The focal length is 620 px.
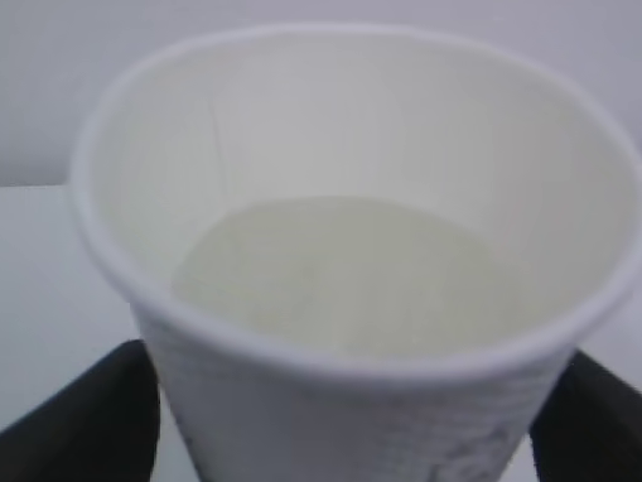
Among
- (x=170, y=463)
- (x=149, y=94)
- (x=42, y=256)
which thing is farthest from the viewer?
(x=42, y=256)

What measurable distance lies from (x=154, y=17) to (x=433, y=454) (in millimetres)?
236

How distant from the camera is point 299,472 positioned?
79 mm

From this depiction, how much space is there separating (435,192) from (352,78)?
1.17 inches

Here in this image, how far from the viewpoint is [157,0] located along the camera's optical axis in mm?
257

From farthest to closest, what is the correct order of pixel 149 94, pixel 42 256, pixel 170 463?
pixel 42 256
pixel 170 463
pixel 149 94

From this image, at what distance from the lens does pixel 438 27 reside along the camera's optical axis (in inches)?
10.86

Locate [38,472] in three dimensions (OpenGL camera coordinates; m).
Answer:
(-0.032, -0.026, -0.073)

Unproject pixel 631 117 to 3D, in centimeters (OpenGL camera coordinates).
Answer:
(16.1, 6.4, -31.9)

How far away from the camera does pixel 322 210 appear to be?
139mm

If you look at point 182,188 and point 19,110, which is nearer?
point 182,188

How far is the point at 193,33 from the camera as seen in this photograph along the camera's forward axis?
268mm

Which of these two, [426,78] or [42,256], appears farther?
[42,256]

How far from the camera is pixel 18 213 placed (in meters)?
0.269

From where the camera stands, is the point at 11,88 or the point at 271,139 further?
the point at 11,88

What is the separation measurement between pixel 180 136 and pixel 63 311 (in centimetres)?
13.6

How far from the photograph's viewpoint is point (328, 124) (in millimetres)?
132

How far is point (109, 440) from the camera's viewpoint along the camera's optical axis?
8.8 cm

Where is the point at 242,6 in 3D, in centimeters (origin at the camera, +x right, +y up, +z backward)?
(-3.3, 9.9, -26.1)

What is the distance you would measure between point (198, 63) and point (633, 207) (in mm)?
232

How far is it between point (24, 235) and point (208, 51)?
0.178m

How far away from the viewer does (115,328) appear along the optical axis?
217 millimetres
